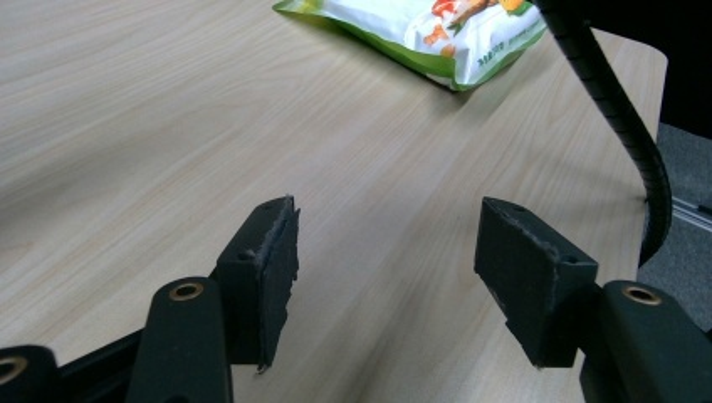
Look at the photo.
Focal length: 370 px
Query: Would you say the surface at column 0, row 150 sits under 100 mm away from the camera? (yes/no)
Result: No.
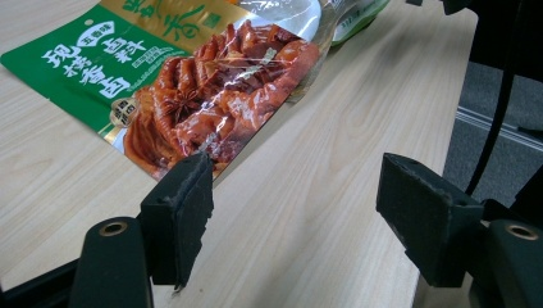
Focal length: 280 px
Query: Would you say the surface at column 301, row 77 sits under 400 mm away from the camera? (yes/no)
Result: Yes.
